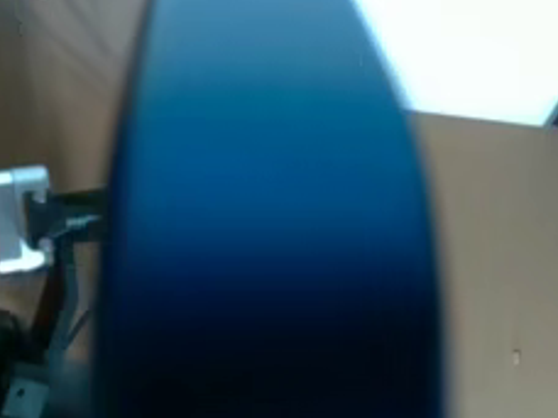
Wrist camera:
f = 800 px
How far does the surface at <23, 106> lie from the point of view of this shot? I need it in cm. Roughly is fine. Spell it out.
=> forty-five centimetres
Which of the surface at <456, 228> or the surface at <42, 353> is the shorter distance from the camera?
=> the surface at <42, 353>
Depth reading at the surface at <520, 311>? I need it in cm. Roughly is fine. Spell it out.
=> one hundred two centimetres
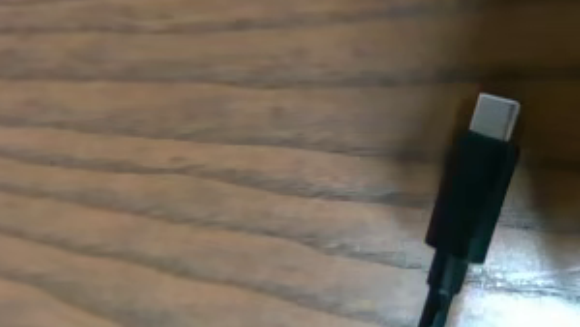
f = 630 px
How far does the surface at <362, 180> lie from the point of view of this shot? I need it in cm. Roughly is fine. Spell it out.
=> thirteen centimetres
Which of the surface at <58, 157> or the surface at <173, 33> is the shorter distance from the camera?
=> the surface at <173, 33>
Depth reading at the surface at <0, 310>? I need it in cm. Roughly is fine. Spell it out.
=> twenty centimetres
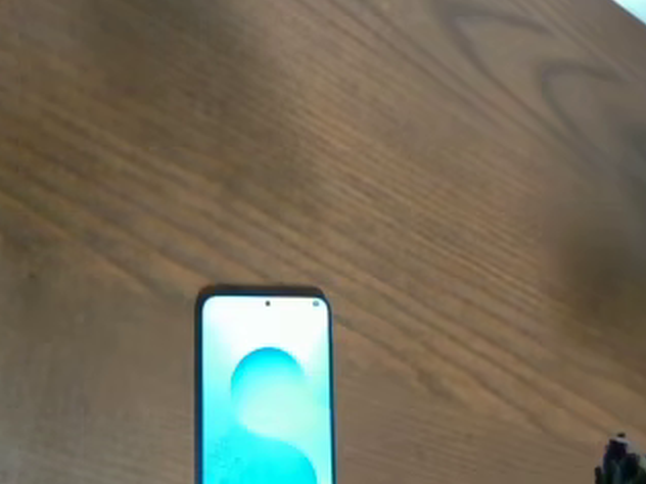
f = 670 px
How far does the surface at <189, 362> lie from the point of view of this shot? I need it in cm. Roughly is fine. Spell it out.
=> thirty-three centimetres
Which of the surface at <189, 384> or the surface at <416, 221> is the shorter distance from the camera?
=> the surface at <189, 384>
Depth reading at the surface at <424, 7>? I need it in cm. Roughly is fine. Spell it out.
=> forty-four centimetres
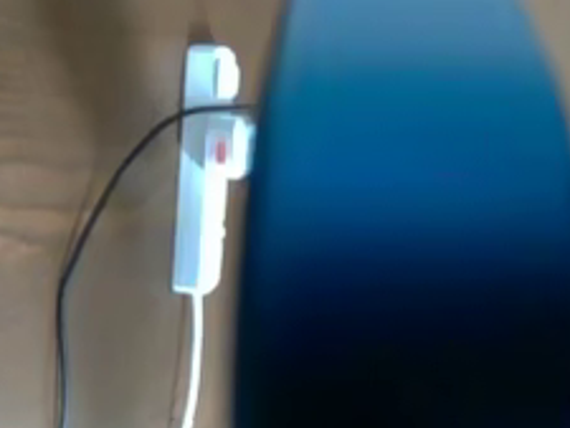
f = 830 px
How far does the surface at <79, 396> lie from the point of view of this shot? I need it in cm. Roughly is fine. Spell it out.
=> fifty-six centimetres
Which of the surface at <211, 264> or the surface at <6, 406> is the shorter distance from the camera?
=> the surface at <6, 406>
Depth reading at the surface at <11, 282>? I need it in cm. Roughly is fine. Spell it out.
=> forty-seven centimetres
